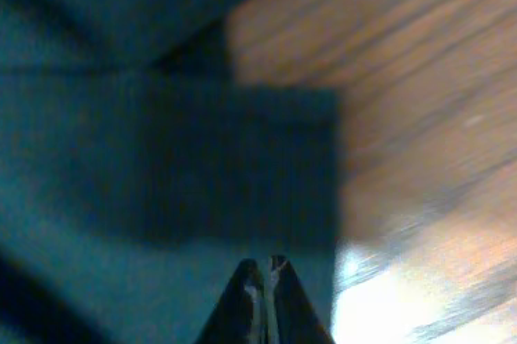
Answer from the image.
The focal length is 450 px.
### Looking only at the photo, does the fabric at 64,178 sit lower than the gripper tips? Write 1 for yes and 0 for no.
0

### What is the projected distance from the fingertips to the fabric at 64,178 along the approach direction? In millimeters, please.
30 millimeters

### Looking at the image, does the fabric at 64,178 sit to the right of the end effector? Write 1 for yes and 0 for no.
0

